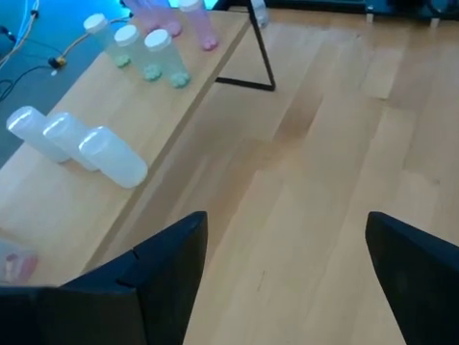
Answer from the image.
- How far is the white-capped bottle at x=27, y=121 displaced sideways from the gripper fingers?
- I need to move sideways to line up with the white-capped bottle at x=27, y=121, and the move is 23.7 centimetres to the left.
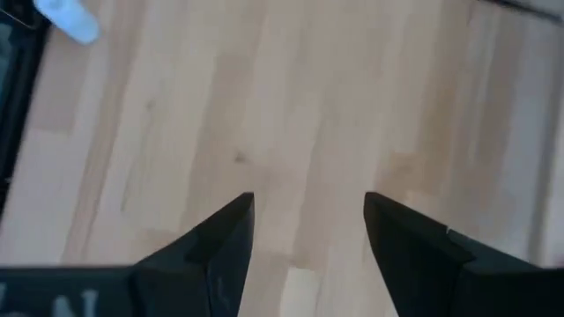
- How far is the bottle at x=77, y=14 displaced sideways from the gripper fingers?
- I need to move sideways to line up with the bottle at x=77, y=14, and the move is 22.0 centimetres to the left.
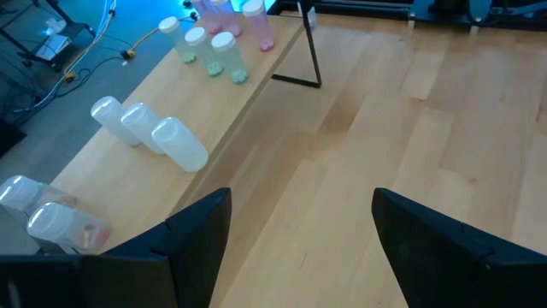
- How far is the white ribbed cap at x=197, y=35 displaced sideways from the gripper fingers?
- I need to move sideways to line up with the white ribbed cap at x=197, y=35, and the move is 10.8 centimetres to the left.
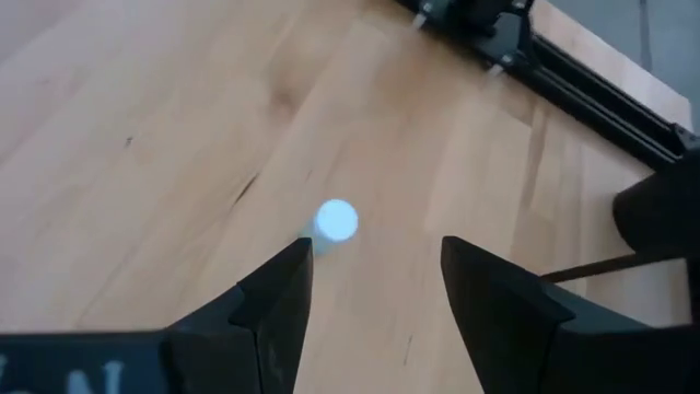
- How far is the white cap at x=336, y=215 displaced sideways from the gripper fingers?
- I need to move sideways to line up with the white cap at x=336, y=215, and the move is 2.0 centimetres to the left.
